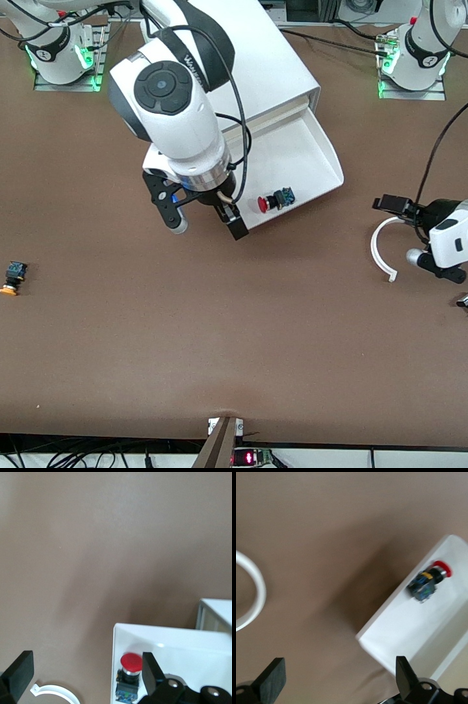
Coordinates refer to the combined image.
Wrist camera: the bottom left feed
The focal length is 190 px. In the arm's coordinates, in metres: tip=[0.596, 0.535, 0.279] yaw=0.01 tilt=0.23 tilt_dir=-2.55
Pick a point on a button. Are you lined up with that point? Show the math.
Button: at (130, 673)
Spot straight below the gripper: (119, 585)
Gap right in the image ≈ 0.034 m
Gap up in the image ≈ -0.102 m
Image right, in the arm's axes = (cos(yaw), sin(yaw)) = (cos(0.01), sin(0.01)) = (1.000, 0.010)
Image up, in the arm's axes = (-sin(yaw), cos(yaw)) = (-0.010, 1.000)
Move = gap right × image right + gap up × image up = 0.034 × (1.000, 0.010) + (-0.102) × (-0.010, 1.000) = (0.035, -0.102) m
New position = tip + move = (0.596, 0.535) + (0.035, -0.102) = (0.631, 0.433) m
Length of the move = √(0.035² + (-0.102)²) = 0.108 m
Lined up (within 0.02 m)? 0.108 ≥ 0.02, so no
